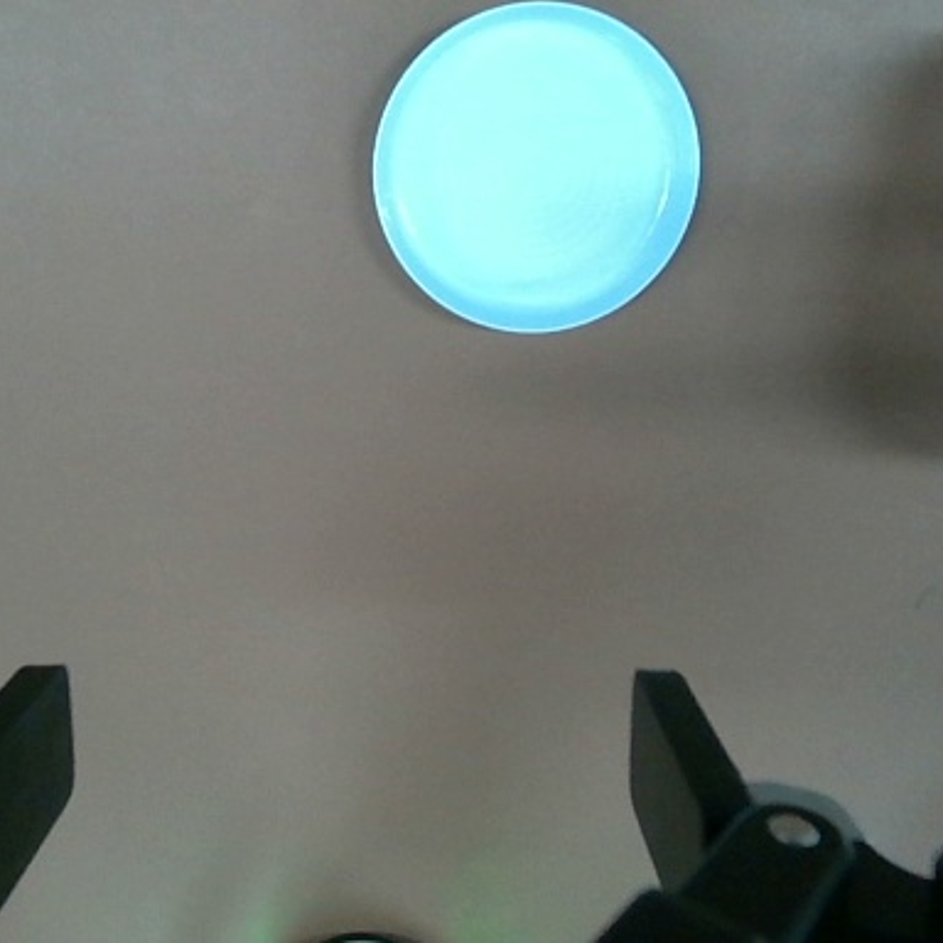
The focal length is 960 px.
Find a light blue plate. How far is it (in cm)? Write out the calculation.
Location: (536, 143)
Endpoints: (536, 3), (536, 332)
Size in the image = 332 - 3 = 329 px
Physical size ~ 18.6 cm
Depth = focal length * physical size / size in the image = 960 * 18.6 / 329 = 54.3 cm
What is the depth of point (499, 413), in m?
0.598
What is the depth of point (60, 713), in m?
0.148
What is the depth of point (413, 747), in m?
0.658
